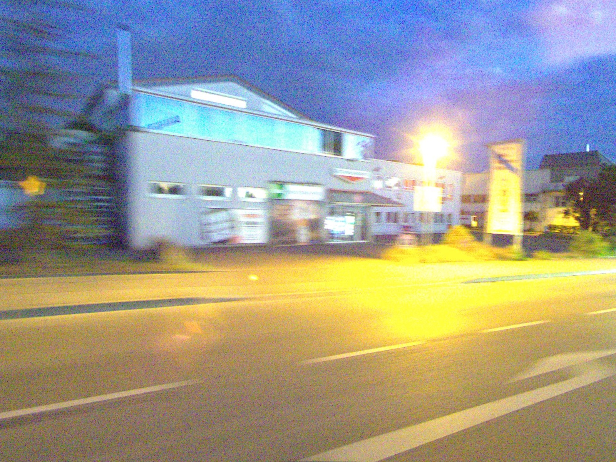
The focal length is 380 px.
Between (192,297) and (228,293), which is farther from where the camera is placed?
(228,293)

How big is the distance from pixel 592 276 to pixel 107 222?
20.2m

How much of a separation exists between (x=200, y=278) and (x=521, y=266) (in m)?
11.6

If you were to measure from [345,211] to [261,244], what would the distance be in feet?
27.5

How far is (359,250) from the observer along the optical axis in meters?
20.4

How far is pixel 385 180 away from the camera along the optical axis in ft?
114

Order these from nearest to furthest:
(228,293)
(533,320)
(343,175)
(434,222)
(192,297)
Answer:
(533,320) < (192,297) < (228,293) < (343,175) < (434,222)

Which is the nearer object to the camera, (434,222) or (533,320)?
(533,320)

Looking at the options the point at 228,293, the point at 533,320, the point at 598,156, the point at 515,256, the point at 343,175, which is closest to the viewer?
the point at 533,320

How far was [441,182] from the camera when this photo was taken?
40077 millimetres

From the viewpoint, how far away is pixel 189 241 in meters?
18.4

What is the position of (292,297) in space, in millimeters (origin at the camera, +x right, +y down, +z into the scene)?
(-328, 1354, 8063)

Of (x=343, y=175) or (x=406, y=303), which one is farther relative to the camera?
(x=343, y=175)

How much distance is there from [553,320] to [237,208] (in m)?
15.8

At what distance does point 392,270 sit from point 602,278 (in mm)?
7549

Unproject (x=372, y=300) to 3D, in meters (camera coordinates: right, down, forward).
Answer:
(1.38, 1.43, 7.98)

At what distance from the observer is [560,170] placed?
60.6 meters

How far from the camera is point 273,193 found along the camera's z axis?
2101cm

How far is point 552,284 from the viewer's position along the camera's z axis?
10.9m

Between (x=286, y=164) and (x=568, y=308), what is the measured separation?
16.3m

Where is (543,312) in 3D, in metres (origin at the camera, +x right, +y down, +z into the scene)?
(4.54, 1.51, 7.16)

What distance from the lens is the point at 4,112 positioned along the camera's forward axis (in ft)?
26.9

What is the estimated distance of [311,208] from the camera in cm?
2262
